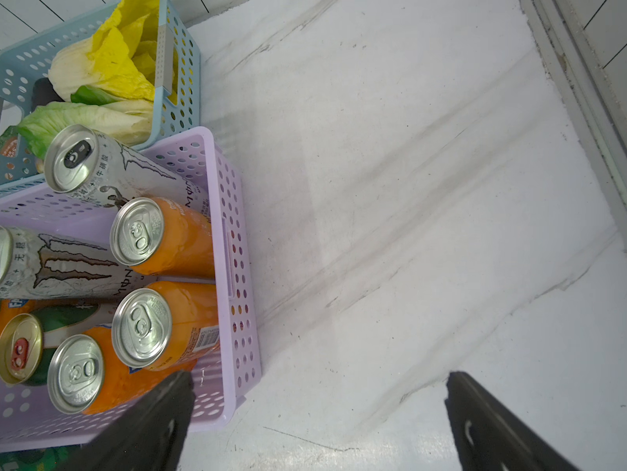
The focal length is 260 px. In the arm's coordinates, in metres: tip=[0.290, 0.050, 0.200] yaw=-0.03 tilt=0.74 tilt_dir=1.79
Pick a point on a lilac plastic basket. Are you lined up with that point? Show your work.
Lilac plastic basket: at (17, 422)
Going straight down, the gripper lands at: (363, 336)
Gap right in the image ≈ -0.406 m
Gap up in the image ≈ -0.099 m
Image right, in the arm's axes = (cos(yaw), sin(yaw)) = (cos(-0.03), sin(-0.03)) = (1.000, -0.030)
Image up, in the arm's axes = (-sin(yaw), cos(yaw)) = (0.030, 1.000)
Move = gap right × image right + gap up × image up = -0.406 × (1.000, -0.030) + (-0.099) × (0.030, 1.000) = (-0.409, -0.087) m
Target = tip + move = (0.290, 0.050) + (-0.409, -0.087) = (-0.119, -0.037) m
Distance to move = √((-0.409)² + (-0.087)²) = 0.418 m
Lined up (within 0.02 m)? 0.418 ≥ 0.02, so no
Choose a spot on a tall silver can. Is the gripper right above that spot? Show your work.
Tall silver can: at (17, 262)
Going straight down, the gripper lands at: (363, 336)
Gap right in the image ≈ -0.253 m
Gap up in the image ≈ 0.056 m
Image right, in the arm's axes = (cos(yaw), sin(yaw)) = (cos(-0.03), sin(-0.03)) = (1.000, -0.030)
Image up, in the arm's axes = (-sin(yaw), cos(yaw)) = (0.030, 1.000)
Move = gap right × image right + gap up × image up = -0.253 × (1.000, -0.030) + 0.056 × (0.030, 1.000) = (-0.251, 0.064) m
Target = tip + move = (0.290, 0.050) + (-0.251, 0.064) = (0.039, 0.114) m
Distance to move = √((-0.251)² + 0.064²) = 0.259 m
Lined up (within 0.02 m)? 0.259 ≥ 0.02, so no
